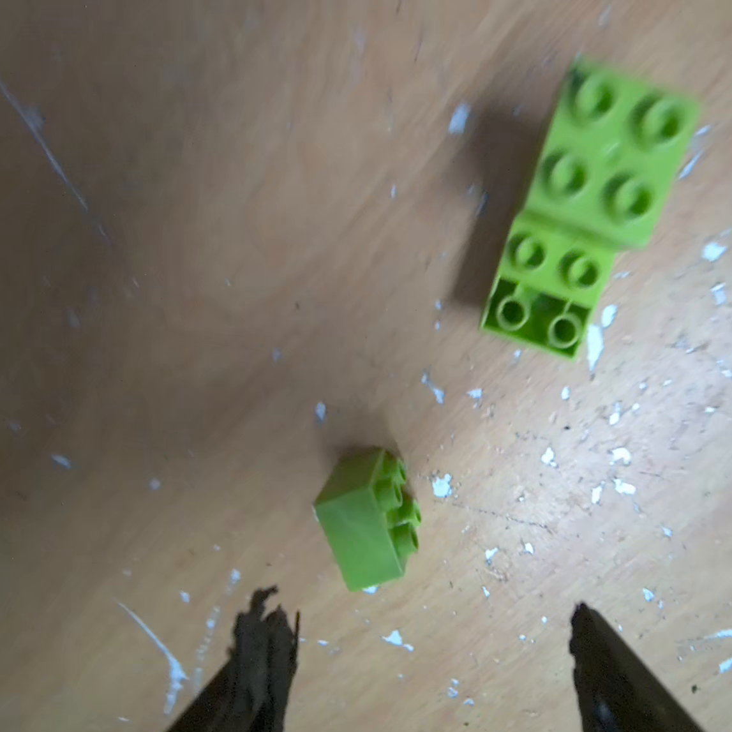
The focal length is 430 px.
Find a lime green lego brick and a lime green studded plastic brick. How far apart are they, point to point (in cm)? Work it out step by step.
Lime green lego brick: pixel (623, 126), depth ≈ 10.3 cm
Lime green studded plastic brick: pixel (367, 514), depth ≈ 13.7 cm
Gap in the image plane ≈ 11.7 cm
Depth gap = 13.7 - 10.3 = 3.4 cm
Total distance = √(gap in the image plane² + depth gap²) = √(11.7² + 3.4²) = 12.2 cm
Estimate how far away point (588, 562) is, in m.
0.168
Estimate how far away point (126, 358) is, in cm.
15.9
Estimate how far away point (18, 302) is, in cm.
15.7
